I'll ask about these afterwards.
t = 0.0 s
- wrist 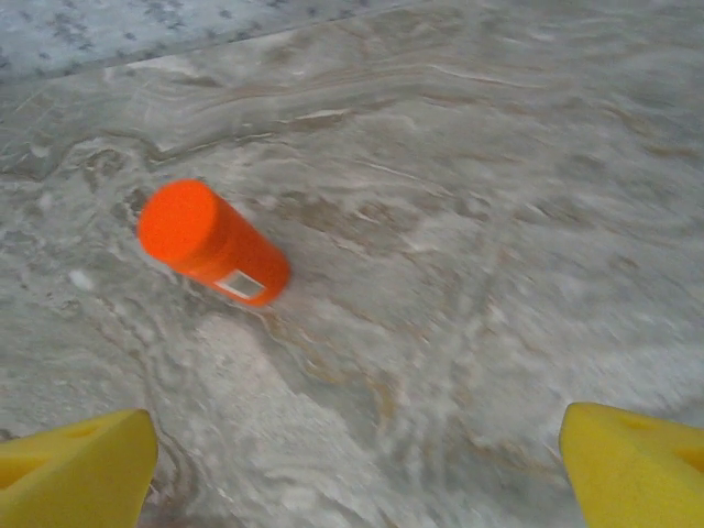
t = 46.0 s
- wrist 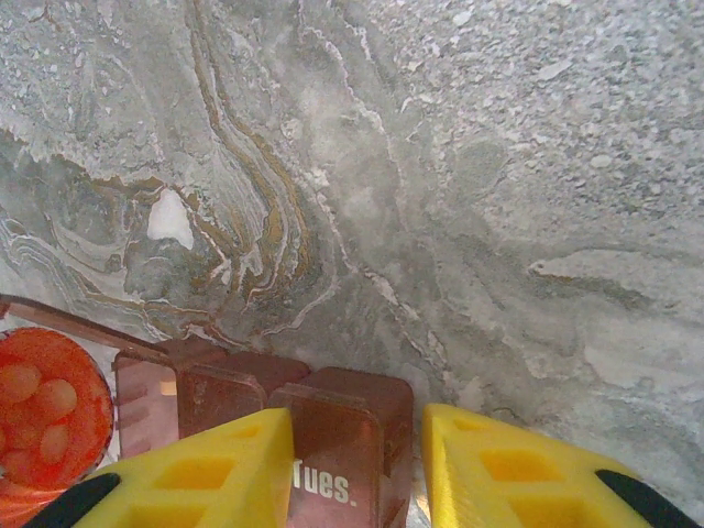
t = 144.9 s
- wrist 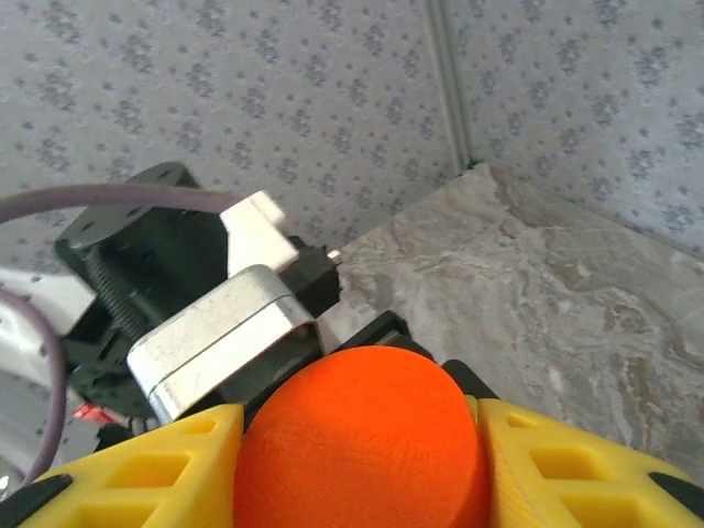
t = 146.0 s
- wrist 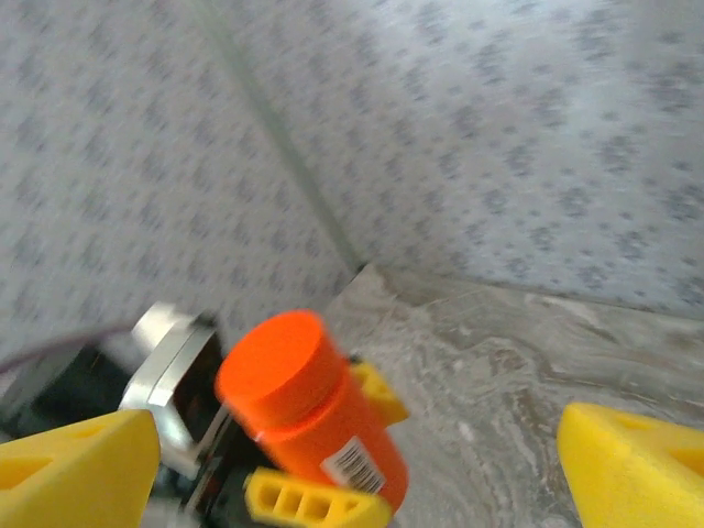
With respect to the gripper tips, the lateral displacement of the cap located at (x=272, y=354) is 3.4 cm to the left.
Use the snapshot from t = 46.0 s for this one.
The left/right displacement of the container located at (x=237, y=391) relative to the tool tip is 2.9 cm to the left.
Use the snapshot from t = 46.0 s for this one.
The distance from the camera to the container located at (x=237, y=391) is 10.3 cm.
